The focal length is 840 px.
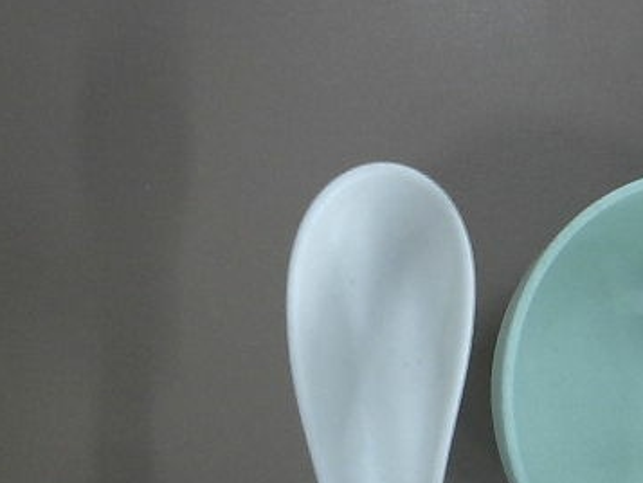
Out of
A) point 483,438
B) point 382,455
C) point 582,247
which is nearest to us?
point 382,455

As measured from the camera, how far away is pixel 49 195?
0.900ft

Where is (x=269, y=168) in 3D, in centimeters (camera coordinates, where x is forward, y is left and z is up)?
(28.5, 1.8, 2.5)

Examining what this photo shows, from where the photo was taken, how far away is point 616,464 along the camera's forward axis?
11.11 inches

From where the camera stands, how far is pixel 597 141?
0.994 feet

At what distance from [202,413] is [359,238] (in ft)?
0.376

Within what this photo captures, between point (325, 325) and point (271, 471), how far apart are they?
0.114m

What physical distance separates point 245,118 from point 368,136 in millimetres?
43

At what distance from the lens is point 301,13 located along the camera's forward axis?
294 mm

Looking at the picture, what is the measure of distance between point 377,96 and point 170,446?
13.6 cm

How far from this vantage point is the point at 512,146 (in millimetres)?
298

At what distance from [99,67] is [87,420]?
11.6 centimetres

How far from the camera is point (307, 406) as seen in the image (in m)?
0.169

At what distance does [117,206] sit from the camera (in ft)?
0.908

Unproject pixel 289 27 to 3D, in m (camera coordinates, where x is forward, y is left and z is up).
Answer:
(0.293, 0.012, 0.076)

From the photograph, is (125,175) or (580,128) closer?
(125,175)

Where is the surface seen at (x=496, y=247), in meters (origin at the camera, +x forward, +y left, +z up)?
(0.292, -0.061, -0.002)

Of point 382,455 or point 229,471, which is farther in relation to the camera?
point 229,471

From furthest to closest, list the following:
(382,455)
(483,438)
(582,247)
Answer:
(483,438), (582,247), (382,455)

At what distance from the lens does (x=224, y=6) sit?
0.954 ft

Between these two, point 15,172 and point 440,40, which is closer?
point 15,172

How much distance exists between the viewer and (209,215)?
0.280 metres

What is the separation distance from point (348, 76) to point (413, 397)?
156mm
